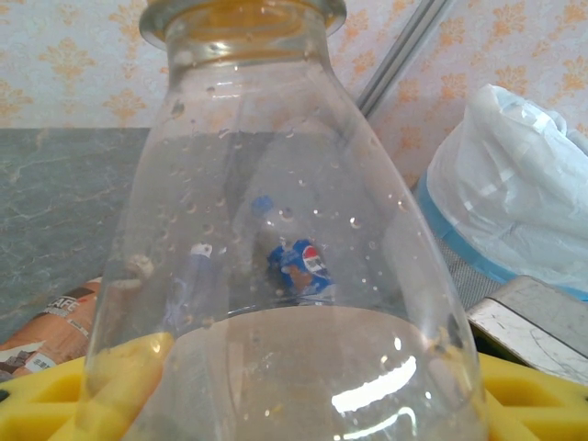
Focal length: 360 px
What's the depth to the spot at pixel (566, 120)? I'd estimate 0.533 metres.
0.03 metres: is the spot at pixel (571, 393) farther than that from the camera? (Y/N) Y
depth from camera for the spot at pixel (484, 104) About 0.392 metres.
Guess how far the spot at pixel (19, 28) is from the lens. It's about 0.390 metres away.
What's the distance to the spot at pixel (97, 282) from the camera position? It's about 0.343 metres away.
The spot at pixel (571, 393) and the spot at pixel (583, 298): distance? Estimated: 0.443 metres.
